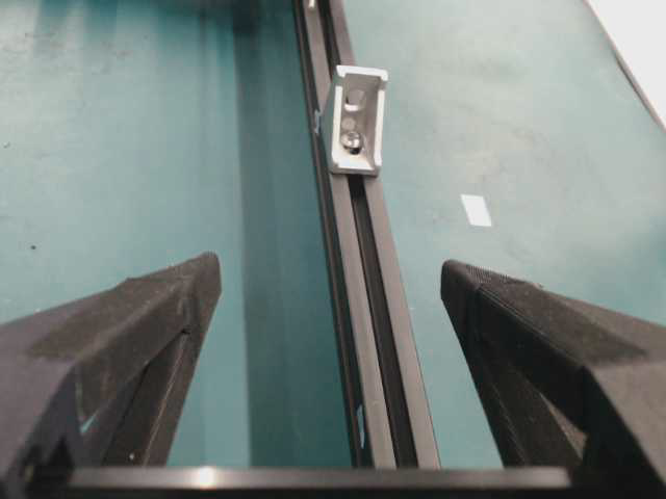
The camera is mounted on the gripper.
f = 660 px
1. At what distance from the camera does the spot at x=275, y=332 appear?
A: 24 cm
B: 42 cm
A
2. Compute the norm of the vector from the spot at x=44, y=281 to the spot at x=581, y=261.
A: 22 cm
B: 43 cm
A
3. What is the Euclidean distance between the spot at x=548, y=450 and the spot at x=154, y=96?
A: 106 cm
B: 64 cm
C: 39 cm
D: 24 cm
D
4. How much is the distance from the spot at x=146, y=141 to the spot at x=380, y=292?
A: 13 cm
B: 6 cm
A
